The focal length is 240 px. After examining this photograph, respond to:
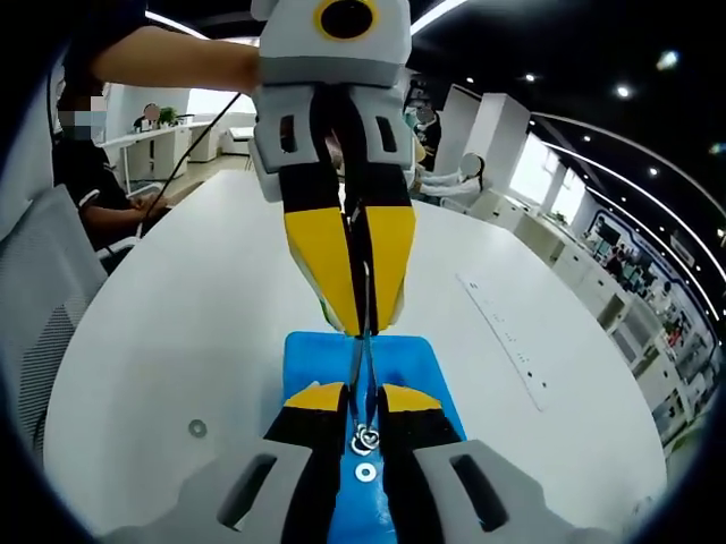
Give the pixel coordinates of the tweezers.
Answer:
(370, 365)

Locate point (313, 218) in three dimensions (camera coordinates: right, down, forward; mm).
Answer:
(-18, -21, 81)

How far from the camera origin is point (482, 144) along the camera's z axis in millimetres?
3351

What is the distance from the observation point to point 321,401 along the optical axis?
0.09m

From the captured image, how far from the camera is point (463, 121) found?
3628mm

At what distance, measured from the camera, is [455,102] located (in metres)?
3.42

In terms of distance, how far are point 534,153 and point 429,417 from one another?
18.569 ft

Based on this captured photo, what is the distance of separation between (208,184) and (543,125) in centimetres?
543.5

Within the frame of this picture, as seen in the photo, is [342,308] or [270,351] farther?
[270,351]

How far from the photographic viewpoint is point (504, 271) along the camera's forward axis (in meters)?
0.53

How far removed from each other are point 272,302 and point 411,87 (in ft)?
6.71

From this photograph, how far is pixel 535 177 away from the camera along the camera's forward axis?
3.85m

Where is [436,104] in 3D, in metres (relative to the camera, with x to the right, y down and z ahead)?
(0.533, -1.301, 1.405)

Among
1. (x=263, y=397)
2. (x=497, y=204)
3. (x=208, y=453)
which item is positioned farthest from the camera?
(x=497, y=204)

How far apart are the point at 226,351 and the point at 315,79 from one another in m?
0.23

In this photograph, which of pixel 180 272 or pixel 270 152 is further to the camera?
pixel 180 272

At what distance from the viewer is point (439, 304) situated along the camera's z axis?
345 mm

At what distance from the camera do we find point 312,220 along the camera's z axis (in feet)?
0.26
